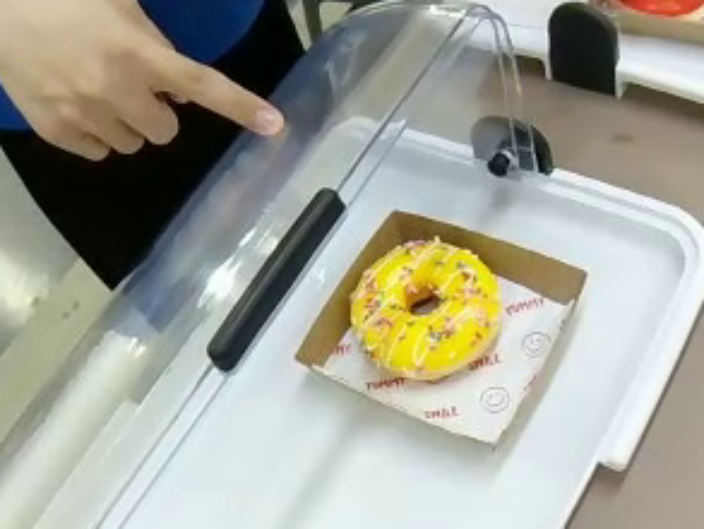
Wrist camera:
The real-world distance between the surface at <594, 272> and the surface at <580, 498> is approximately 159 mm.
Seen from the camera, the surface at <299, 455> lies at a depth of 529 mm.
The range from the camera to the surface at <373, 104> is 429 mm.
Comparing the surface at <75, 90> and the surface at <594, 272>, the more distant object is the surface at <594, 272>.
